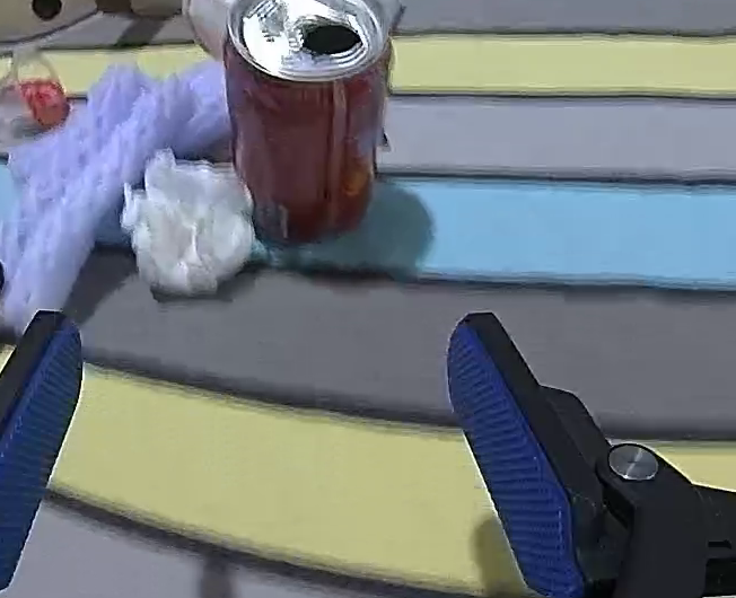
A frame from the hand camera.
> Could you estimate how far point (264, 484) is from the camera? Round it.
Around 19 cm
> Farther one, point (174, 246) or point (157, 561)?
Point (174, 246)
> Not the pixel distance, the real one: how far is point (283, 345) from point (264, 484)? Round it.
Around 5 cm
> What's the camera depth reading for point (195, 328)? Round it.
Around 23 cm
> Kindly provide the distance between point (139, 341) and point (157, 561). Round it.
Around 8 cm
